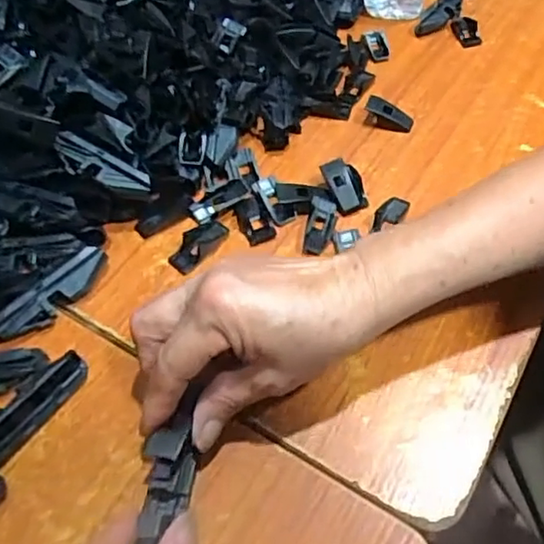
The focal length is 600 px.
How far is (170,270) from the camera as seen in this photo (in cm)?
43.0

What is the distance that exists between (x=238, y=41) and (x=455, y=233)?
0.280m

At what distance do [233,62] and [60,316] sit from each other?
22.2 cm

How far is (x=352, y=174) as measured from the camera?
43.5cm

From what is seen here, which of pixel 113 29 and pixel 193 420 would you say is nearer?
pixel 193 420

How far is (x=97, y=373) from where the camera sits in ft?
1.317

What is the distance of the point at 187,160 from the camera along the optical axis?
0.451m

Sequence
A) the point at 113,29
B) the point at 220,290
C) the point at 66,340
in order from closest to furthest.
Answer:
1. the point at 220,290
2. the point at 66,340
3. the point at 113,29

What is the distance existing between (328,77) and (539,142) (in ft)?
0.615

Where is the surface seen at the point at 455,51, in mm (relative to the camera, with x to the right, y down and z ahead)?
(169, -206, 517)

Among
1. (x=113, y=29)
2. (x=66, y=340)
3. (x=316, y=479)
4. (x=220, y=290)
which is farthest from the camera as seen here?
(x=113, y=29)

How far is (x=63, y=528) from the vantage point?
0.363 m

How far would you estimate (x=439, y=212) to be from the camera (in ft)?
1.065

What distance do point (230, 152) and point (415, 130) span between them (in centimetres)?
14.8

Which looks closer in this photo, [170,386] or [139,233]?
[170,386]

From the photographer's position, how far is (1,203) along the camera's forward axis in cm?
43.7

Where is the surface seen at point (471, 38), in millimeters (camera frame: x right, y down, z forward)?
(185, -219, 516)

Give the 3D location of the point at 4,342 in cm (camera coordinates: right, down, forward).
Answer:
(-15.6, 3.7, 41.9)

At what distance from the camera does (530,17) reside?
0.530 m

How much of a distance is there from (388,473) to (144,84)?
0.310 m

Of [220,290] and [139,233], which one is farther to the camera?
[139,233]

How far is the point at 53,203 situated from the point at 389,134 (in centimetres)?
24.4

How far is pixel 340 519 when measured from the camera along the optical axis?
1.096 ft
